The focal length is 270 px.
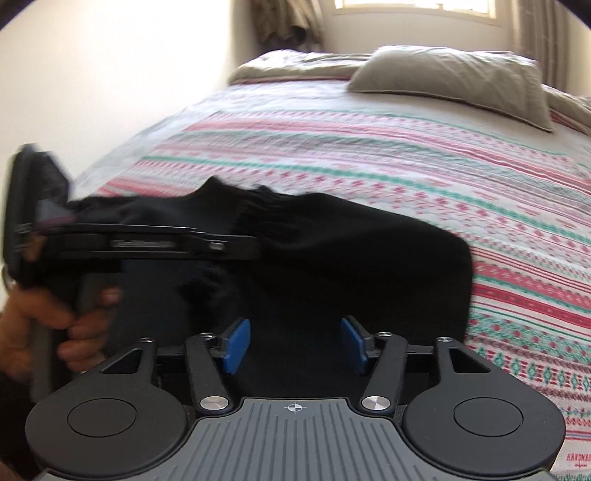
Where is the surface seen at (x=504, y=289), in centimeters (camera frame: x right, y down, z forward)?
(18.8, 3.1, 19.8)

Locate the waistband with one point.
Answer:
(258, 214)

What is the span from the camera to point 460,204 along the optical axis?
0.970 ft

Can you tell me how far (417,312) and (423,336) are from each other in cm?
1.7

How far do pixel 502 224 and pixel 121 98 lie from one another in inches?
65.44

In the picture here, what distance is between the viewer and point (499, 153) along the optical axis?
0.38m

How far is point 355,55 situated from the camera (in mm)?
1048

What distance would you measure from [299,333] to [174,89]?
1766 millimetres

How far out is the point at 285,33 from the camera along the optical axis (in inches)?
63.64

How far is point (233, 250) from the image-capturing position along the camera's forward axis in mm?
179

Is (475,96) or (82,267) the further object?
(475,96)

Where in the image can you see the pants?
[351, 259]

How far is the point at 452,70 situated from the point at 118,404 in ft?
2.99

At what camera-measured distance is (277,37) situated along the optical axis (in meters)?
1.68

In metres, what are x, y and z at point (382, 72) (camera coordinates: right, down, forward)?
(0.257, -0.560, 0.677)

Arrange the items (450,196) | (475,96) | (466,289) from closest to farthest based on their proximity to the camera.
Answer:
(466,289)
(450,196)
(475,96)

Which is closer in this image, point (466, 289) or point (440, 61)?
point (466, 289)

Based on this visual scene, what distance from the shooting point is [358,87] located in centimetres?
72.1

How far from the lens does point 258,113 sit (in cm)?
67.4
